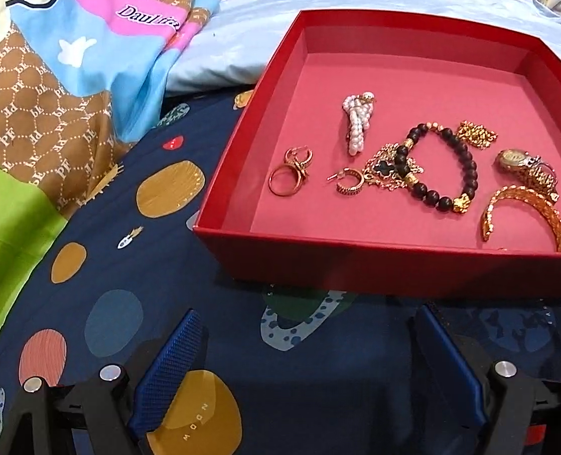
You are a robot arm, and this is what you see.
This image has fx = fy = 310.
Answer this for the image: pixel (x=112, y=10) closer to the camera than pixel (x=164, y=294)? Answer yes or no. no
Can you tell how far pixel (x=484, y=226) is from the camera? Pixel (x=484, y=226) lies at roughly 13.9cm from the camera.
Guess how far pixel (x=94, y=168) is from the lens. Pixel (x=94, y=168) is at a depth of 25.1cm.
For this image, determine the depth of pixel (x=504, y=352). Pixel (x=504, y=352) sits 10.0cm from the camera.
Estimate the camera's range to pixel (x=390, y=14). The estimated depth of pixel (x=390, y=14) from the camera is 21.5cm.
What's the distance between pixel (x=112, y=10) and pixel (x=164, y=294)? The straight-line distance between pixel (x=112, y=10) and pixel (x=164, y=294) is 45.8cm.
